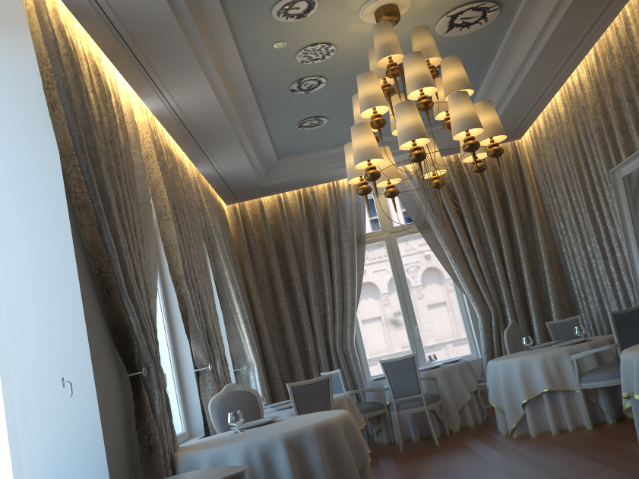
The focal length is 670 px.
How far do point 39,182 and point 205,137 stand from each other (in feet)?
11.2

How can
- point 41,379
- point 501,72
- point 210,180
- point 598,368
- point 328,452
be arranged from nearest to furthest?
point 41,379 → point 328,452 → point 598,368 → point 501,72 → point 210,180

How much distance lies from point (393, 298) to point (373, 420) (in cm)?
839

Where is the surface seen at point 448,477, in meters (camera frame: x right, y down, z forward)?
(1.15, 2.13, 6.02)

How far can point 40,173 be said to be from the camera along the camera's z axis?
15.1 ft

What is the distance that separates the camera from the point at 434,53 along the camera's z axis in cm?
612

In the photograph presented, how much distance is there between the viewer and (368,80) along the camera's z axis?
19.1ft

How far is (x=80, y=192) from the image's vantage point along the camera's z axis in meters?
4.59

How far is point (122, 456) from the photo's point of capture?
4538 mm

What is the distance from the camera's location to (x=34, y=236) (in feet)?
14.8

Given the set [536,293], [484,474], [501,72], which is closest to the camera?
[484,474]

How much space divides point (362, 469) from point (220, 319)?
196 inches

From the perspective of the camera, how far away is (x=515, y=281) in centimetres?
1060

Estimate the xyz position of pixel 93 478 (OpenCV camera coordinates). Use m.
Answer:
(-1.42, 1.51, 4.24)

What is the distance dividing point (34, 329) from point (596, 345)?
18.2 feet

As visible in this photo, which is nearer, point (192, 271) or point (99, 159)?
point (99, 159)

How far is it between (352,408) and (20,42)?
199 inches

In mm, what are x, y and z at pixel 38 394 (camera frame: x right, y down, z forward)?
(-1814, 1000, 4343)

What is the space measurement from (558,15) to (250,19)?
125 inches

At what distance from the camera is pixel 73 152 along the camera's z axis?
4555mm

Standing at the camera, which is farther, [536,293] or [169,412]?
[536,293]

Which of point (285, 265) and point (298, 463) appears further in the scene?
point (285, 265)

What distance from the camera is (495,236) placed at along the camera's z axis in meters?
11.0
